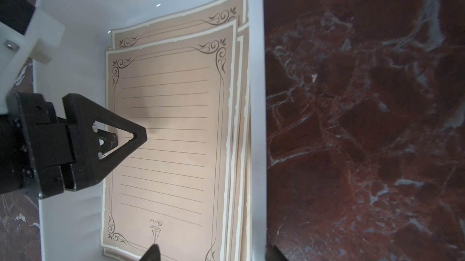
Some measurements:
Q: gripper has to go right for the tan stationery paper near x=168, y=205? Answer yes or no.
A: No.
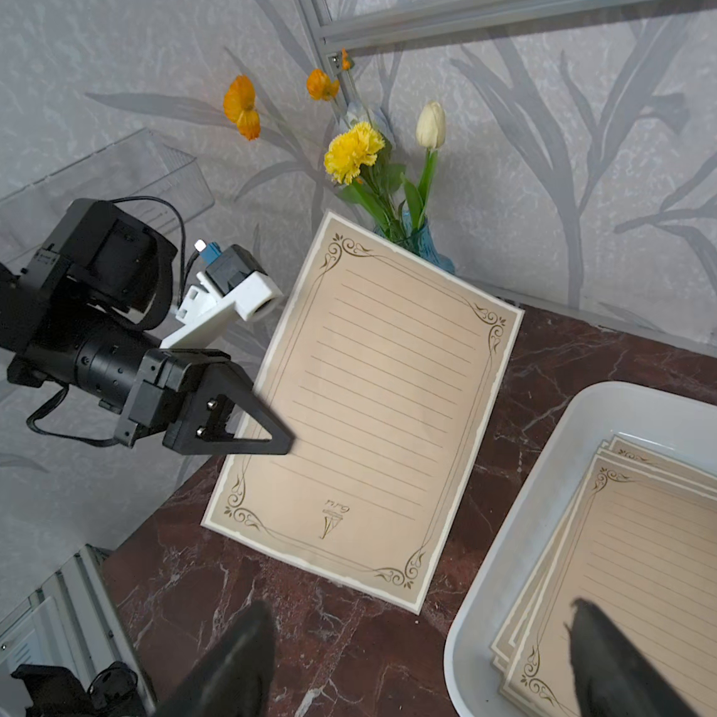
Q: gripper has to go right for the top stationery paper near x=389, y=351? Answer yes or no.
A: No.
